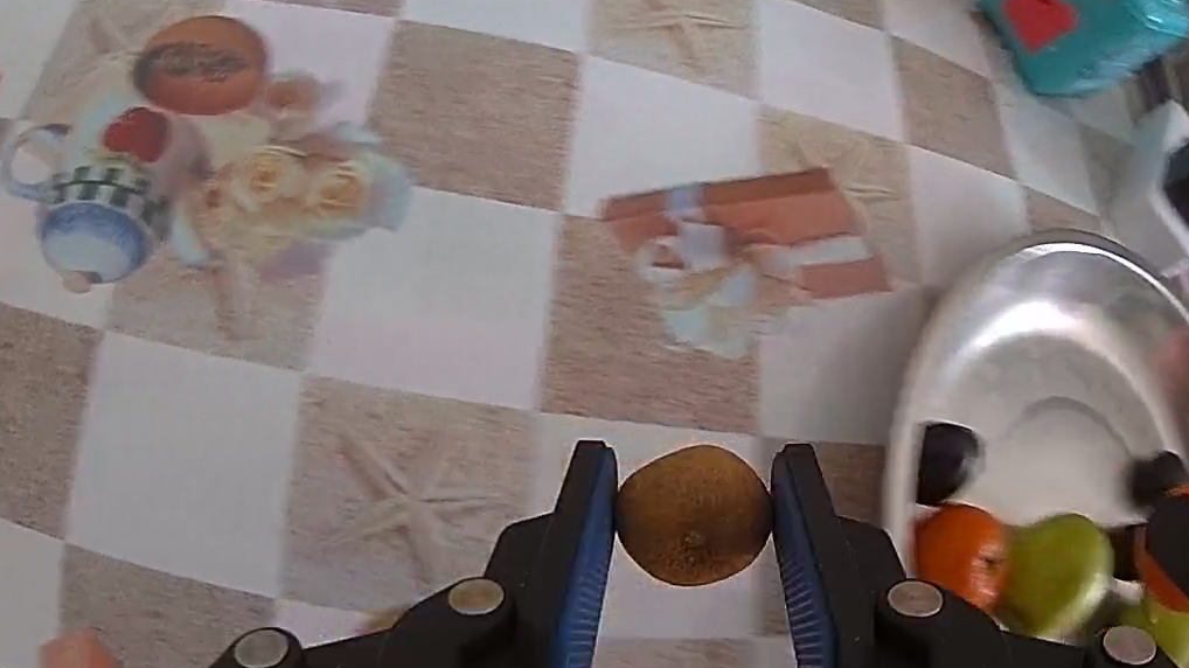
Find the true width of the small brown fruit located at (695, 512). 1.0 inches
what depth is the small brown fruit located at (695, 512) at 4.3 inches
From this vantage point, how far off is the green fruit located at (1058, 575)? 7.6 inches
